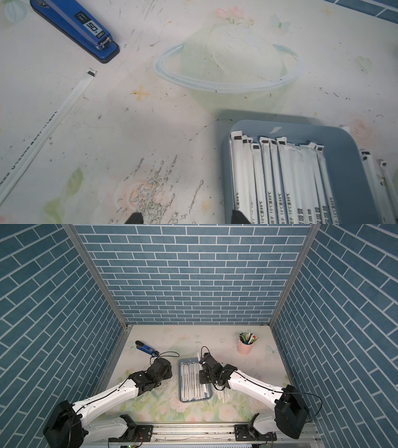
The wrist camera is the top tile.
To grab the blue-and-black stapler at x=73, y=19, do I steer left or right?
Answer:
Left.
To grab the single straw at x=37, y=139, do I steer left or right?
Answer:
Left.
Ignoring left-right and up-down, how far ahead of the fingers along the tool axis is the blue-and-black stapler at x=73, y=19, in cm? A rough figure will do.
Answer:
About 18 centimetres.
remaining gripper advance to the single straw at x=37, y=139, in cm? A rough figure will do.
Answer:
About 11 centimetres.
